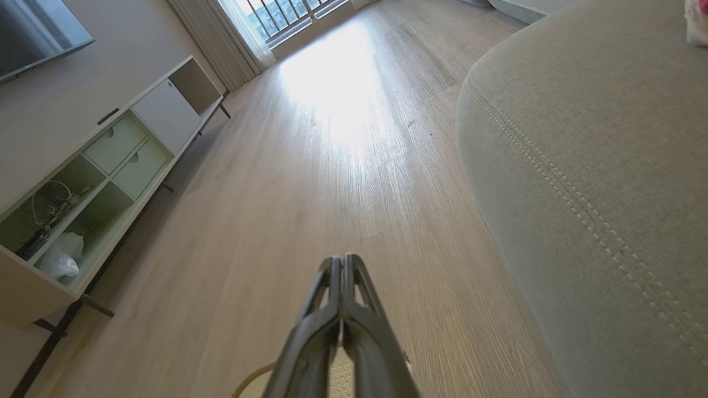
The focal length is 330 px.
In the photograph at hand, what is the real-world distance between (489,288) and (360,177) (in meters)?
0.550

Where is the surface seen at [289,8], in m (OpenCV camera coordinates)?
(-0.624, -1.847, 3.197)

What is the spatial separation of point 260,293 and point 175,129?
137.5 centimetres

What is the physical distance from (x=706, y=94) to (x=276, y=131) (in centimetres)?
171.5

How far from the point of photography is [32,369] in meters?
1.117

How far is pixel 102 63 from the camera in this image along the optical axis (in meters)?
1.958

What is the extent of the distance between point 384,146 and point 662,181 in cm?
91.8

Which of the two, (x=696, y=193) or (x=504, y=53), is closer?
(x=696, y=193)

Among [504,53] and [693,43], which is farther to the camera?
[504,53]

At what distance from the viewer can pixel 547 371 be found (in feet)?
1.472

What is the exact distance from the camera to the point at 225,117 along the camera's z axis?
262.4 cm

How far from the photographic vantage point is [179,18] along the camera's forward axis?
9.737 feet

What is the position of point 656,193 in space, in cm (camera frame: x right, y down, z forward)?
(17.4, -0.3, 19.1)

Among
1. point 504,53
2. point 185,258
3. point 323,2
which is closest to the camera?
point 504,53

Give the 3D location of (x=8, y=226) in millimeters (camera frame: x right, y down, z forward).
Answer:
(-1248, 96, 1084)

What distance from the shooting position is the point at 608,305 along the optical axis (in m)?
0.194

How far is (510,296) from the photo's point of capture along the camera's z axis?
55.1 cm

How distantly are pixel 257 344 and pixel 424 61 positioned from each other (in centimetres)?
128.4

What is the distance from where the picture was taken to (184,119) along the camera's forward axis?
1.927m

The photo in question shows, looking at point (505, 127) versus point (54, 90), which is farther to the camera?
point (54, 90)

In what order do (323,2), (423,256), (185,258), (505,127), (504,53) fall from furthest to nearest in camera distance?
(323,2) > (185,258) > (423,256) > (504,53) > (505,127)

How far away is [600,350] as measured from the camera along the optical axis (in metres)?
0.209

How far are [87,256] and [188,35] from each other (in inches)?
102.60
